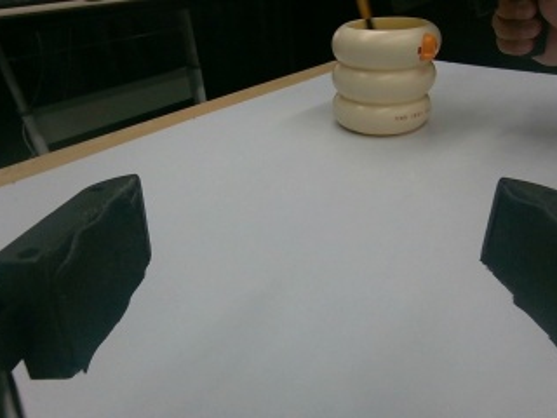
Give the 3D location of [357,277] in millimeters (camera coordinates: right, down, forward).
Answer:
(48, 41, 226)

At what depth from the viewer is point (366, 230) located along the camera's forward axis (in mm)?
262

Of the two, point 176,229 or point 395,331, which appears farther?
point 176,229

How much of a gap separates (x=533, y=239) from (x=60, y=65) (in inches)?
77.36

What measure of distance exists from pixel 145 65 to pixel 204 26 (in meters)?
0.50

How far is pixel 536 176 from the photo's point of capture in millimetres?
303

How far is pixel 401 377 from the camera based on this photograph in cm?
17.2

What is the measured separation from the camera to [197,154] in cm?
38.4

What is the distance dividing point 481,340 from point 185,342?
0.493ft

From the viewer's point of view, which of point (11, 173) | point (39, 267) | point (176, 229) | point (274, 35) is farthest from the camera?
point (274, 35)

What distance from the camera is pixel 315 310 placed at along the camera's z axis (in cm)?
20.8

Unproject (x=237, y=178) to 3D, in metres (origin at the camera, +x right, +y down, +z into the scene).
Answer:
(-0.036, -0.027, 0.337)

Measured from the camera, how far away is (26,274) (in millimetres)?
63

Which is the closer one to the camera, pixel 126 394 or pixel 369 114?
pixel 126 394

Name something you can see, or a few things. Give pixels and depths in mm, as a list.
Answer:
- cup (387, 79): 347 mm

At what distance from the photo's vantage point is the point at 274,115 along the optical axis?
45.8 cm

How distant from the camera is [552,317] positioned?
0.243ft

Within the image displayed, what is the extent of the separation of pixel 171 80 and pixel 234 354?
1.88m
